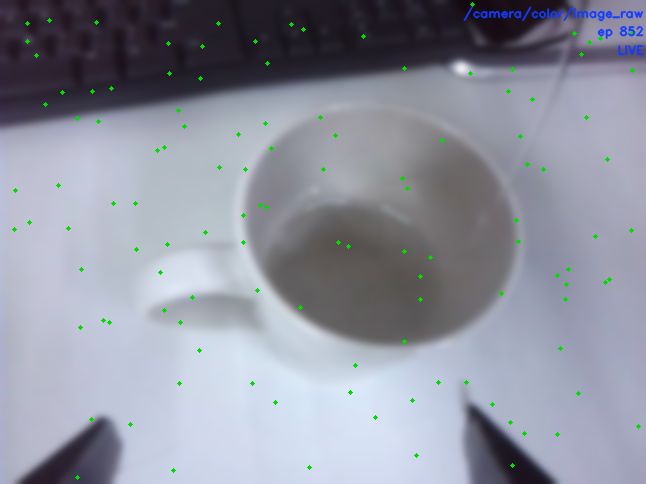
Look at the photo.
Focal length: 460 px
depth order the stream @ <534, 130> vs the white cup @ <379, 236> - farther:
stream
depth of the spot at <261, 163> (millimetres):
137
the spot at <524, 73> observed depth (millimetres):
325
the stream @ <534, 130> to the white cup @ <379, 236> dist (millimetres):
171
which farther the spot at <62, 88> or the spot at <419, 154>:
spot at <62, 88>
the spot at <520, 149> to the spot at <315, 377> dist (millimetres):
200
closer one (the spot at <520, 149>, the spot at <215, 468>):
spot at <215, 468>
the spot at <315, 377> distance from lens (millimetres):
226
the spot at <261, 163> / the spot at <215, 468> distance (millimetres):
148
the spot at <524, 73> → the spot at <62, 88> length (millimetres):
296
